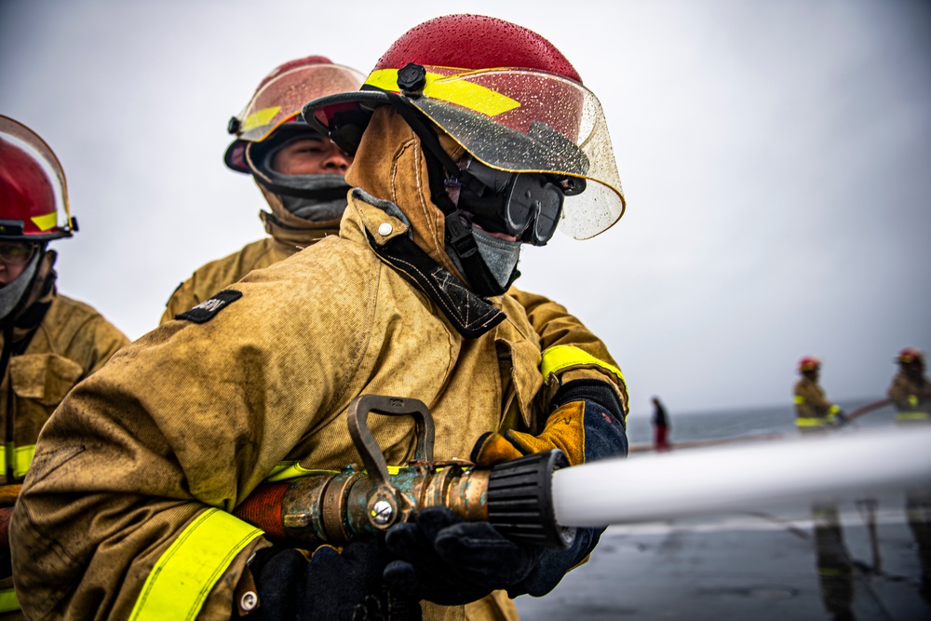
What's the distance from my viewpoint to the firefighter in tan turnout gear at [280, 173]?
approximately 128.4 centimeters
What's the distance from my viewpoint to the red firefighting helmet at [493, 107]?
approximately 73.5 centimeters
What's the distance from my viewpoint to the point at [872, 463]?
approximately 40.8 centimeters
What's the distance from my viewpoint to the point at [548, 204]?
approximately 78.5 centimeters
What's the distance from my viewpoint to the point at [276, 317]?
approximately 60.4 centimeters
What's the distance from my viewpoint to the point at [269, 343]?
approximately 59.1 centimeters
